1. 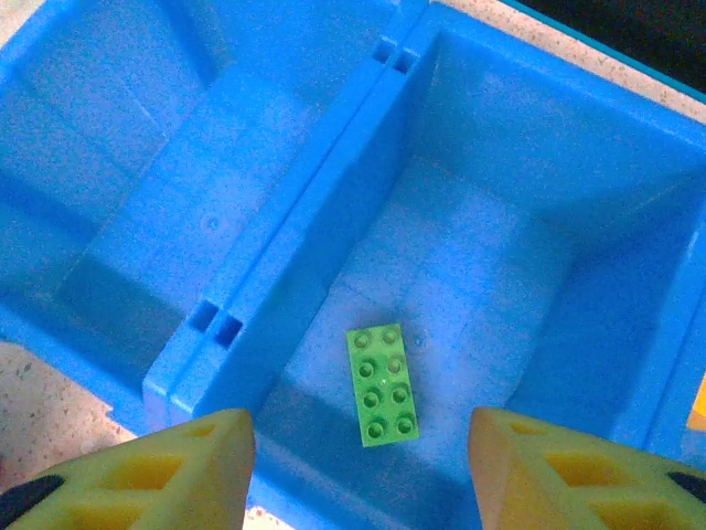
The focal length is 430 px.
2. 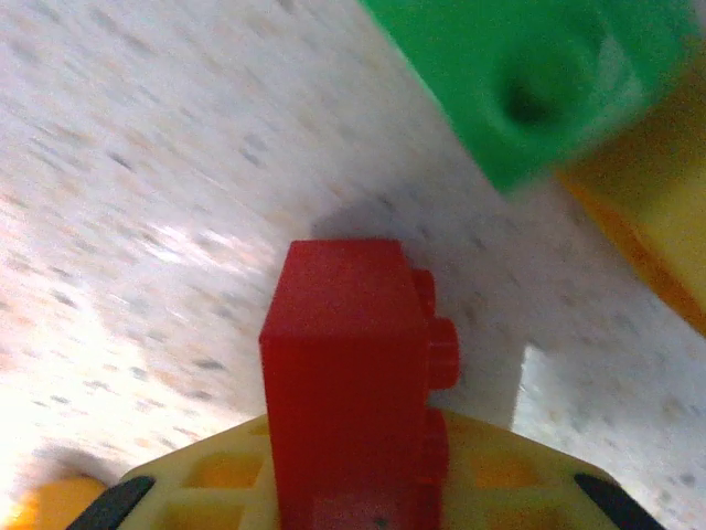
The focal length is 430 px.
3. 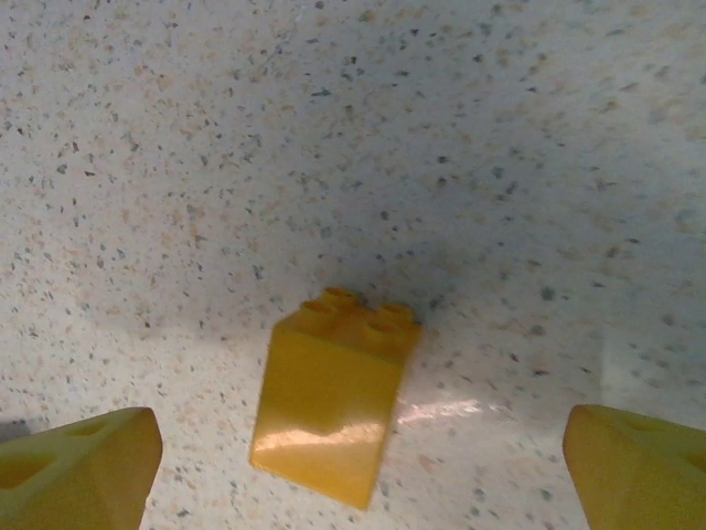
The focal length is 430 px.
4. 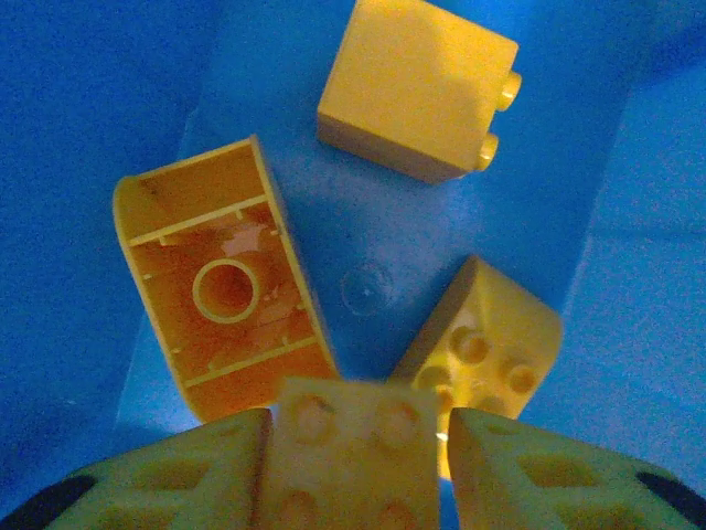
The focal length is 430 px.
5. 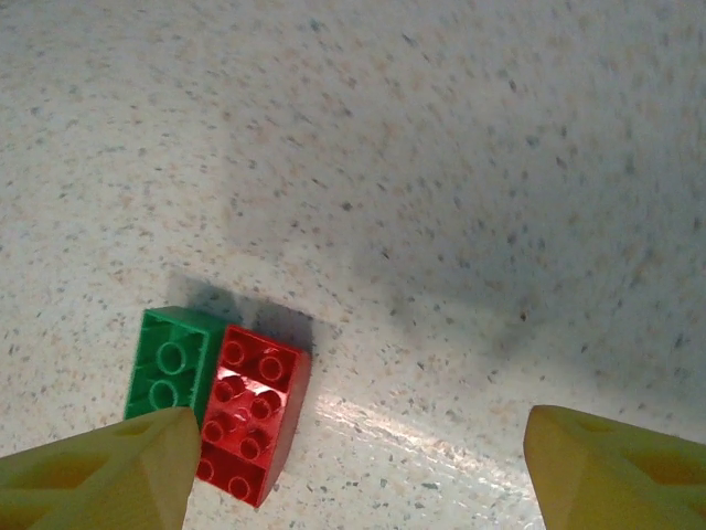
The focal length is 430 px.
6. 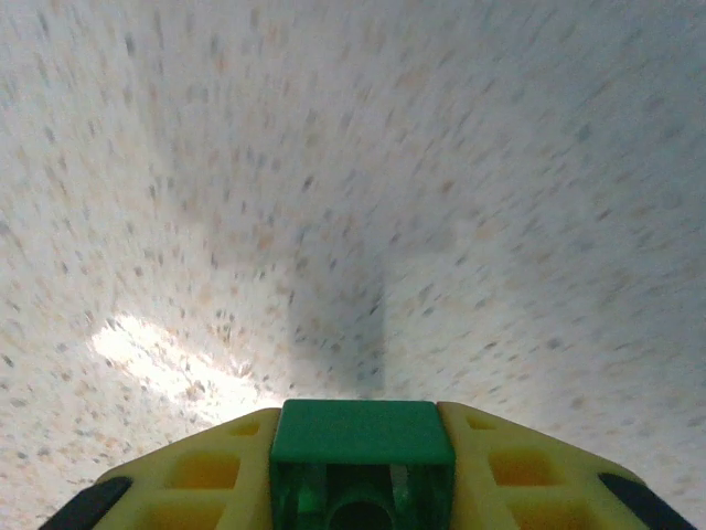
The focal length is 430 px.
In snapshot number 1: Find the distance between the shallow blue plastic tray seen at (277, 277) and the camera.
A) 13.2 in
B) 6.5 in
B
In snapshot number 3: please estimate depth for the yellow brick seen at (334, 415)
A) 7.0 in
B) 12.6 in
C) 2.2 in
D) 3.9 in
D
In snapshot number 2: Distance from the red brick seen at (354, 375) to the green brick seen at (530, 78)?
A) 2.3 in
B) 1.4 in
B
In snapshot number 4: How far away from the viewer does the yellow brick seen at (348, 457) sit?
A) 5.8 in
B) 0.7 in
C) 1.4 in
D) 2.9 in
D
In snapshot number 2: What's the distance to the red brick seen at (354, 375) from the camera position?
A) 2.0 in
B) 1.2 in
A
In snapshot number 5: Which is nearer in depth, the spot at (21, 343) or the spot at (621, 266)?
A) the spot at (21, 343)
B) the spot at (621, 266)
B
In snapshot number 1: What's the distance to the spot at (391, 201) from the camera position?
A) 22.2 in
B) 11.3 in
B
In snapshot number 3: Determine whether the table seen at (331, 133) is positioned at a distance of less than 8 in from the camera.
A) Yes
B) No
A
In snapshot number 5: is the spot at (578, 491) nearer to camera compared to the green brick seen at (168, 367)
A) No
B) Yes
B
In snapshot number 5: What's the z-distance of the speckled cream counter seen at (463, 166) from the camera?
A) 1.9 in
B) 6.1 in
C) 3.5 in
B
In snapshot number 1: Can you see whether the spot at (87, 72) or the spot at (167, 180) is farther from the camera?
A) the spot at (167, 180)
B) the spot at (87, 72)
A
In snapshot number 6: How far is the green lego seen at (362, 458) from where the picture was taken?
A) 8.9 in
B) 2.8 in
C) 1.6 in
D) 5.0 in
B
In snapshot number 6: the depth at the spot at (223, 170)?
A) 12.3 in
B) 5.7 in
B
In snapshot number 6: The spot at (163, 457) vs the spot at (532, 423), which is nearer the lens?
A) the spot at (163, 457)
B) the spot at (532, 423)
A
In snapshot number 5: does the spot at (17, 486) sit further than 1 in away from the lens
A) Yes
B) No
A
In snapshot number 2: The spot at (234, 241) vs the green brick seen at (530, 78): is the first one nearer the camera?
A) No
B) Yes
A
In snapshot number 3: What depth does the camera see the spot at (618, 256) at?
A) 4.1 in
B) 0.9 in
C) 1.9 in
A
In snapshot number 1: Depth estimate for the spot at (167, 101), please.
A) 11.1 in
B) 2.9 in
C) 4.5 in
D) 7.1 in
A
